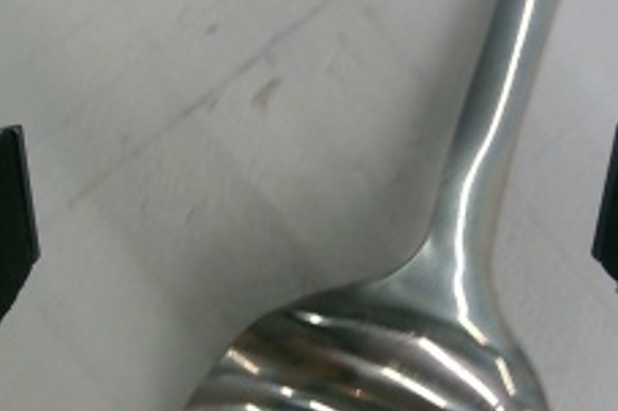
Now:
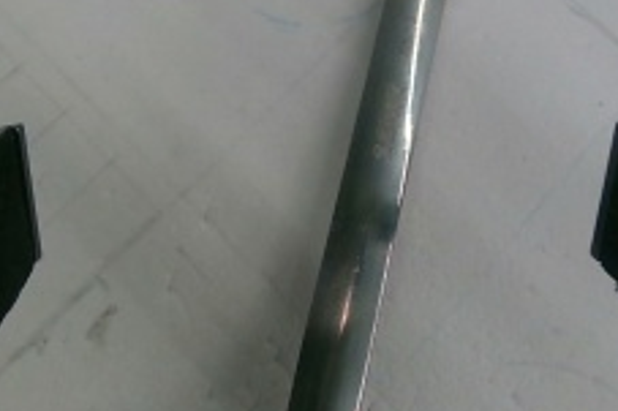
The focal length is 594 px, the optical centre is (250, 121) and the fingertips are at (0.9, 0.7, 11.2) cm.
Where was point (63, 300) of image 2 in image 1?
[232, 68]
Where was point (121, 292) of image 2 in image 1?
[285, 67]
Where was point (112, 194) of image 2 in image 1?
out of view
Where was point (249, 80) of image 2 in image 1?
out of view
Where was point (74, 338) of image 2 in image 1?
[241, 103]
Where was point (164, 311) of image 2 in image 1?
[322, 89]
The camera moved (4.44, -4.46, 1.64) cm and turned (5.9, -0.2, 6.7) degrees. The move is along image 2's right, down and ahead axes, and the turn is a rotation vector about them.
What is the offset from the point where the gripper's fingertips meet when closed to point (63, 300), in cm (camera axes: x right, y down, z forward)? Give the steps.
Match in image 1: (232, 68)
Lens distortion: small
Corrected for the turn = (232, 68) rotated by (-5.9, 0.2, -6.7) degrees = (232, 132)
Disparity in x = 232 - 63 = 169 px
Pixels from centre = 232 - 250 = -18 px
Depth = (focal length * move right - pixels from centre * move ahead) / disparity = (594 * 4.44 - (-18) * 1.64) / 169 = (2637.36 - (-29.52)) / 169 = 2666.88 / 169 = 15.8 cm
Right of the camera = (x - centre x) * depth / focal length = (63 - 250) * 15.8 / 594 = -5.0 cm
Down from the camera = (y - centre y) * depth / focal length = (300 - 121) * 15.8 / 594 = 4.8 cm
From the fingertips = (right, down, depth) - fingertips = (-5.0, 4.8, 15.8) - (0.9, 0.7, 11.2) = (-5.9, 4.1, 4.6) cm
If I closed now, would that point be between the fingertips? no
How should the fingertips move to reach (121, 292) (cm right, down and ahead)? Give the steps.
Match in image 1: (285, 67)
Lens distortion: small
Corrected for the turn = (285, 67) rotated by (-5.9, 0.2, -6.7) degrees = (284, 124)
Disparity in y = 124 - 292 = -168 px
Pixels from centre = 124 - 121 = 3 px
Depth = (focal length * move down - pixels from centre * move ahead) / disparity = (594 * (-4.46) - 3 * 1.64) / (-168) = (-2649.24 - 4.92) / (-168) = -2654.16 / (-168) = 15.8 cm
Right of the camera = (x - centre x) * depth / focal length = (121 - 250) * 15.8 / 594 = -3.4 cm
Down from the camera = (y - centre y) * depth / focal length = (292 - 121) * 15.8 / 594 = 4.5 cm
From the fingertips = (right, down, depth) - fingertips = (-3.4, 4.5, 15.8) - (0.9, 0.7, 11.2) = (-4.3, 3.8, 4.6) cm
If I closed now, would that point be between the fingertips? no
